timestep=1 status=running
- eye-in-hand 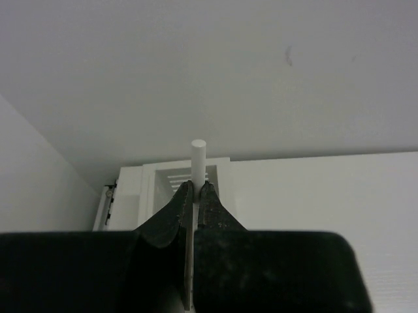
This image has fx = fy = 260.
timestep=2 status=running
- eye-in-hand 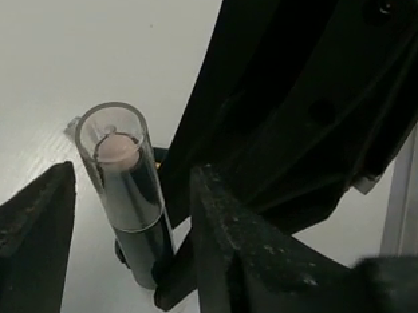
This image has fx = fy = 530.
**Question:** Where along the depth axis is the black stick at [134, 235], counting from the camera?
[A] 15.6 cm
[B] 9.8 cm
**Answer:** A

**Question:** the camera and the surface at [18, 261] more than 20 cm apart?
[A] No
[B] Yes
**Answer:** A

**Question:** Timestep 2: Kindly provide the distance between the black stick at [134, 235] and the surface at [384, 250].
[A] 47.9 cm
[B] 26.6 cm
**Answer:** A

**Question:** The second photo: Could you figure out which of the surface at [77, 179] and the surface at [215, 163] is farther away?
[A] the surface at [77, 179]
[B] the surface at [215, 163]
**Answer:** A

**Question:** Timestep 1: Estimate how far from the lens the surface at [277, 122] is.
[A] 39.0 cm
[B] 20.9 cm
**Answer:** A

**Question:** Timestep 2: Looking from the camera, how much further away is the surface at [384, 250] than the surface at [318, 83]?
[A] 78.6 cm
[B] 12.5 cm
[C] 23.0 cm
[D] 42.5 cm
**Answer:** D

